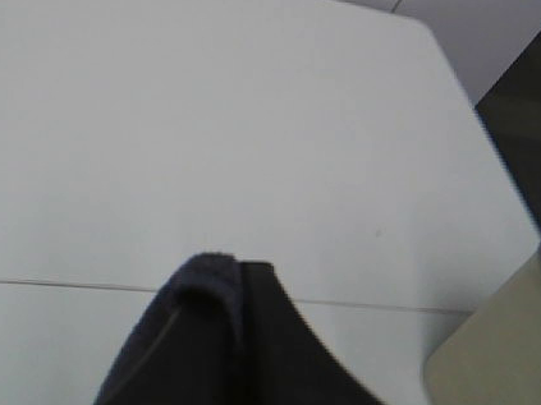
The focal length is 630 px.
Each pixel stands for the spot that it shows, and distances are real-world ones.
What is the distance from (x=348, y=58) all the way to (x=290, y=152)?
0.895 feet

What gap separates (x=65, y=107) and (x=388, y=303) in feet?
1.362

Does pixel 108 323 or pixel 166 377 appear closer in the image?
pixel 166 377

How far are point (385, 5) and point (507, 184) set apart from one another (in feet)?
1.362

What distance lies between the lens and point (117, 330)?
21.96 inches

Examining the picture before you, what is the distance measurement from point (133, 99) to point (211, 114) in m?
0.099

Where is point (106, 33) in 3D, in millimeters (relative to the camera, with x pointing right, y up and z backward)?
(-214, 220, -800)

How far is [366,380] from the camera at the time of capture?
0.634 metres

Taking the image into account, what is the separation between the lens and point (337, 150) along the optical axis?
83.4cm

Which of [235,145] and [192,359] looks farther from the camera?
[235,145]

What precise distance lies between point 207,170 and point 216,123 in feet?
0.271

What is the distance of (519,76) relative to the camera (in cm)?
300.5

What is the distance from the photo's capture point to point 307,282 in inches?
26.62

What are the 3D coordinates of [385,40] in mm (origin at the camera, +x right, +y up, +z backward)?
(196, 276, -1069)

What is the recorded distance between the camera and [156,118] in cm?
73.9

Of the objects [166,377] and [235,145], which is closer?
[166,377]

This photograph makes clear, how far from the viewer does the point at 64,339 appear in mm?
534

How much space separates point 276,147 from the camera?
79.1cm

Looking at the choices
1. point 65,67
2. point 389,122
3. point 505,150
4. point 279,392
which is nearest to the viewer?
point 279,392

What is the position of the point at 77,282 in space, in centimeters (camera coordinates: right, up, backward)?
(-17.4, -7.2, -57.0)

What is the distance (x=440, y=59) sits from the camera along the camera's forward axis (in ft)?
3.610

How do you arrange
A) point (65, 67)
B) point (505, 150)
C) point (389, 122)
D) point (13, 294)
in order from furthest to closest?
point (505, 150), point (389, 122), point (65, 67), point (13, 294)

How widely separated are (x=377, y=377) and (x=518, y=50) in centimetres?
92.3
